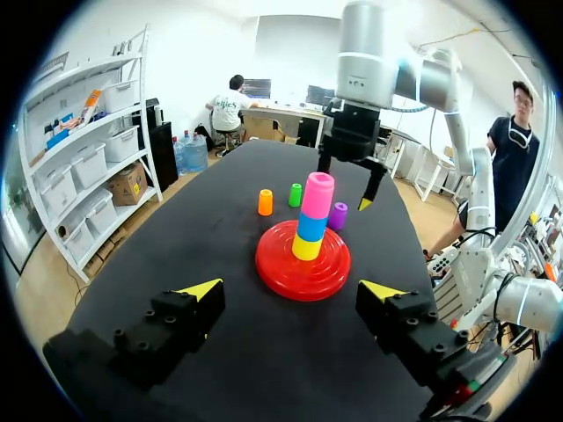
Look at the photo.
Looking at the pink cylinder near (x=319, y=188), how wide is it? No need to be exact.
36 millimetres.
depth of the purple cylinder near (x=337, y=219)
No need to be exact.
396 millimetres.
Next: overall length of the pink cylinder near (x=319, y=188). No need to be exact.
63 millimetres.
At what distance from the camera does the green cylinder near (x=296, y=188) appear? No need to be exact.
439 millimetres.
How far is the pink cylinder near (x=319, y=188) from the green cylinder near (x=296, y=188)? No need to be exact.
215 millimetres.
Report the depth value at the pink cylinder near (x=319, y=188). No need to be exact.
228 millimetres.
